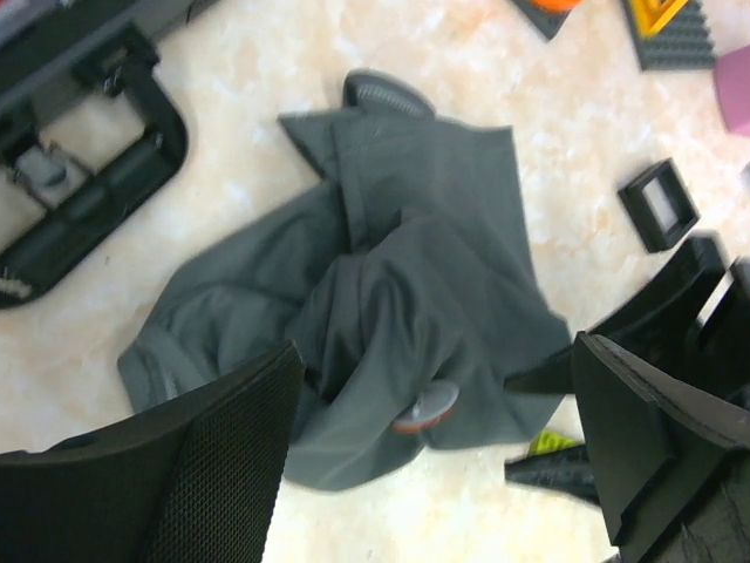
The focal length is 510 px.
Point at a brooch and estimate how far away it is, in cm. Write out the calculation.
Position in the image: (428, 406)
Endpoints: (405, 433), (454, 384)
Apparent size = sqrt((454 - 405)^2 + (433 - 384)^2) = 69 px
Physical size: about 3.7 cm
Depth = focal length * physical size / apparent size = 510 * 3.7 / 69 = 27.3 cm
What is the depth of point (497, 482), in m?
0.37
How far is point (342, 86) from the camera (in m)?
0.35
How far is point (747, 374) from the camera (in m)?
0.18
